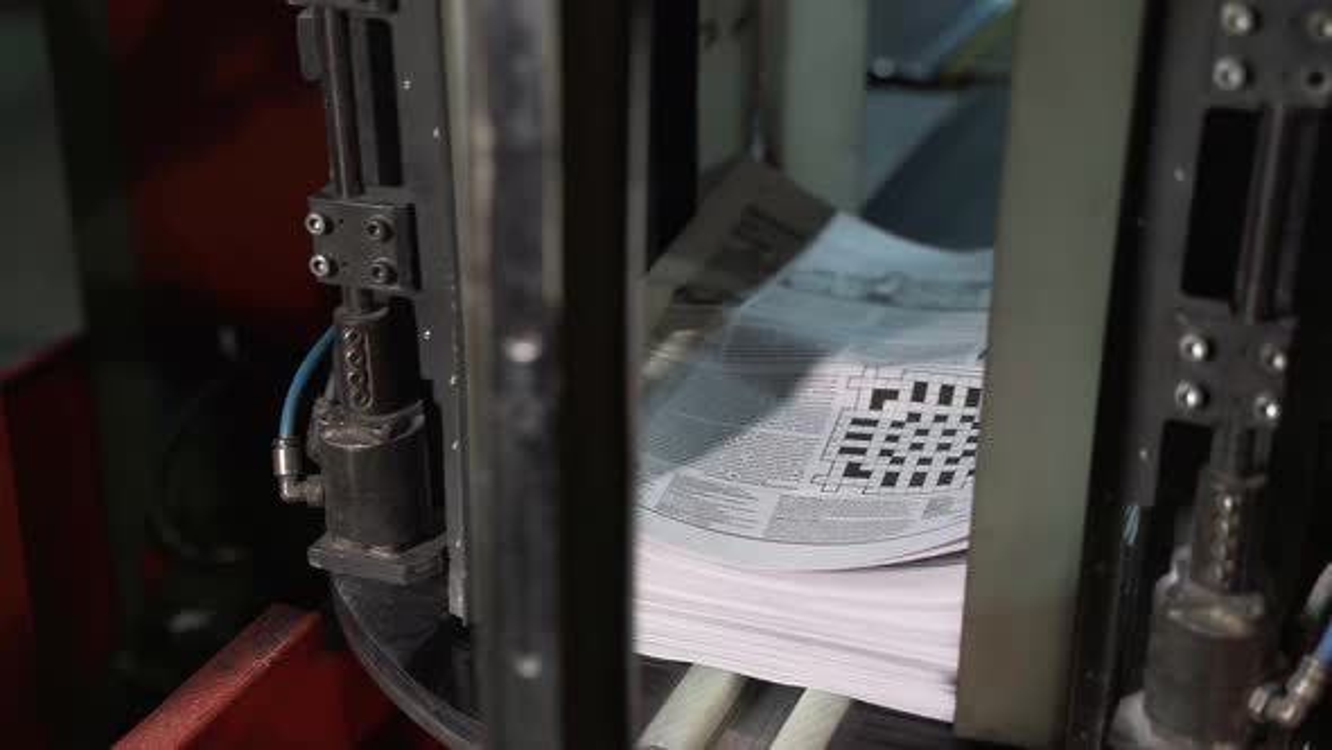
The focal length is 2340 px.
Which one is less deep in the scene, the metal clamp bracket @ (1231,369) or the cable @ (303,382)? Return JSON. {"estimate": "metal clamp bracket"}
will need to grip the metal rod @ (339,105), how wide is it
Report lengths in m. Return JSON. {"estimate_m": 0.02}
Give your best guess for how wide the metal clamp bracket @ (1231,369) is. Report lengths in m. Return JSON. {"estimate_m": 0.06}
